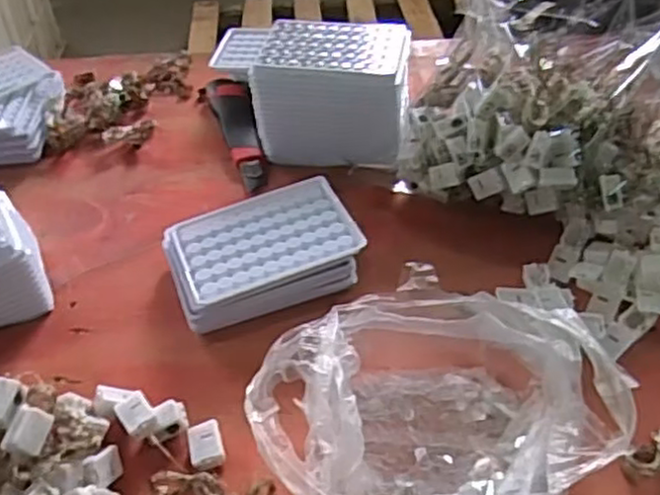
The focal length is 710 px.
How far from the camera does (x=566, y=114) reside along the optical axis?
54.5 centimetres

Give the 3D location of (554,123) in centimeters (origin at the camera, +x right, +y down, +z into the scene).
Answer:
(17.4, -9.6, 54.8)

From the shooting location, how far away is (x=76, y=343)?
1.705 ft

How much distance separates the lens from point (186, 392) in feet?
1.575

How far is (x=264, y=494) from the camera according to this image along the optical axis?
412 mm

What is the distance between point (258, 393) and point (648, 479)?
23.9 centimetres

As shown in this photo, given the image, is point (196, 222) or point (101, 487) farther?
point (196, 222)

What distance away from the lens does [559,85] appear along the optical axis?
20.90 inches

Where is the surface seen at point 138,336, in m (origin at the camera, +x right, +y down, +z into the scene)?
(-0.142, 0.066, 0.526)

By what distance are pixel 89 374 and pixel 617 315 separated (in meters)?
0.377

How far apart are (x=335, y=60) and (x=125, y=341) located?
29.3 cm

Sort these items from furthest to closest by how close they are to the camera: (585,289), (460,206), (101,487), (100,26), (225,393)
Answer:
(100,26) > (460,206) > (585,289) > (225,393) > (101,487)

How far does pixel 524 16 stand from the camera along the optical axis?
1.828 ft

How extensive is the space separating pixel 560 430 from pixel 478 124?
246 millimetres

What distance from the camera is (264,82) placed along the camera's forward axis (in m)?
0.613

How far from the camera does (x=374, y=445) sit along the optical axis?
445mm

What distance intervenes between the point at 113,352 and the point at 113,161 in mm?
234

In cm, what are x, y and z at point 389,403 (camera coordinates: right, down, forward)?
(4.0, 10.3, 46.7)

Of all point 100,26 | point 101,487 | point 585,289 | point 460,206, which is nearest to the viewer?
point 101,487

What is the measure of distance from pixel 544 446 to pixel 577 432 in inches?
0.78

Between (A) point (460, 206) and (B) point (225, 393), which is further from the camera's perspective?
(A) point (460, 206)

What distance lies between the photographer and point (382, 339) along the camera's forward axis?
0.497 m
